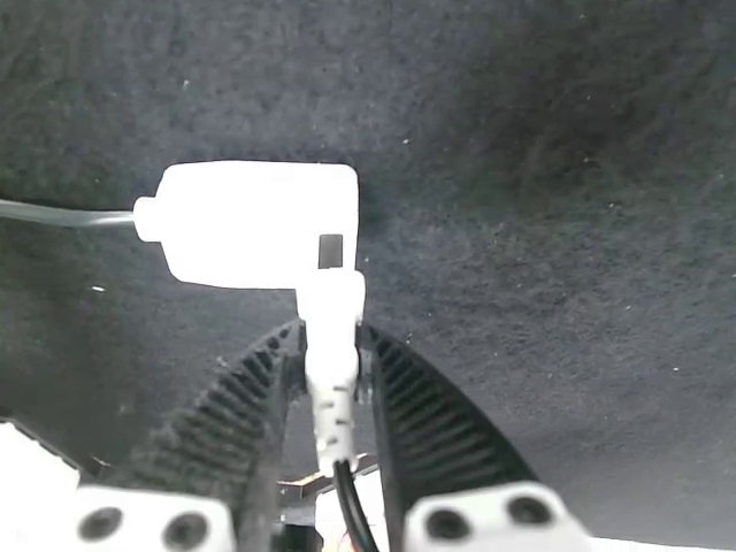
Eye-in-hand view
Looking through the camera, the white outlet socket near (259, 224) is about 0.136 meters away.
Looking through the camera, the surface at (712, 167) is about 0.135 meters away.
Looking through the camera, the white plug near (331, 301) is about 0.121 meters away.
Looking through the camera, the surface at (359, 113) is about 0.124 meters away.
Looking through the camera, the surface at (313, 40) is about 0.113 meters away.
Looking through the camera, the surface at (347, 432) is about 0.128 meters away.
